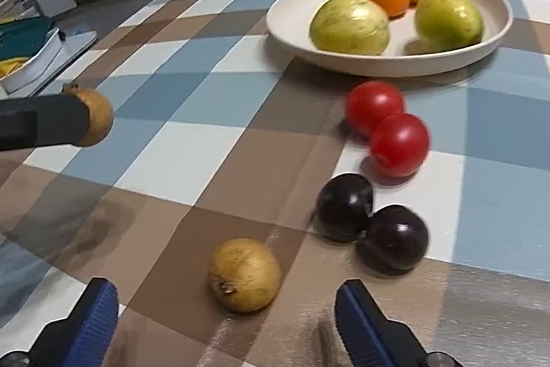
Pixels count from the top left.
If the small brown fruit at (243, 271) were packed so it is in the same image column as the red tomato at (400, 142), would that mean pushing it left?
no

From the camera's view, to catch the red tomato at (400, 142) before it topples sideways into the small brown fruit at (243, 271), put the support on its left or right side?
left

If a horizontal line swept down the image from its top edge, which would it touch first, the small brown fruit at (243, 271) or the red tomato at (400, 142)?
the red tomato

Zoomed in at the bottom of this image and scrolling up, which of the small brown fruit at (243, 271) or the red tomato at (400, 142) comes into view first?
the small brown fruit

